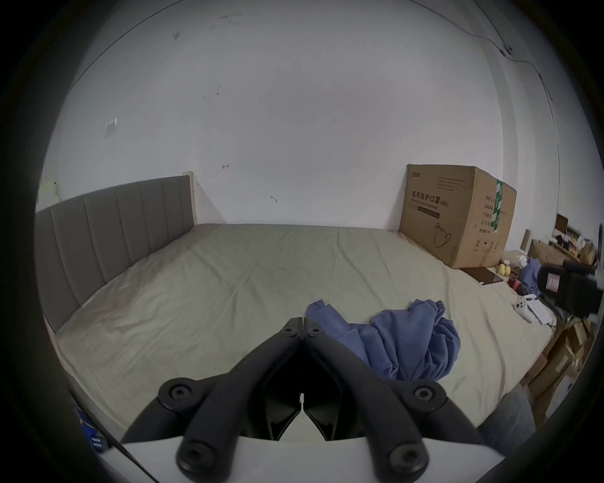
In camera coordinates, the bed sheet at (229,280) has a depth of 0.538 m.
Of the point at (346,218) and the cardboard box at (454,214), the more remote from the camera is the point at (346,218).
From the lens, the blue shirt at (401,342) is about 0.321 m away.
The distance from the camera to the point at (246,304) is 0.442 m.
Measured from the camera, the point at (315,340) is 0.081 m away.
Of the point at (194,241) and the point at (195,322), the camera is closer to the point at (195,322).
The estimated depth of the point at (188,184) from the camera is 1.001 m.
